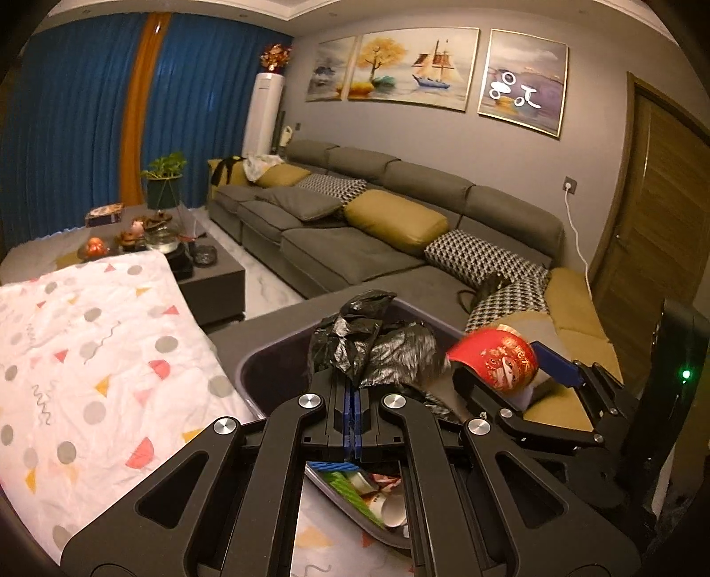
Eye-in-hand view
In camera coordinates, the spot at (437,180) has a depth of 163.1 cm.
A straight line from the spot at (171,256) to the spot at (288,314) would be 45.9 cm long.
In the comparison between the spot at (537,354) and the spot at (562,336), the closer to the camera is the spot at (537,354).
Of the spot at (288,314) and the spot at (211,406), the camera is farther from the spot at (288,314).
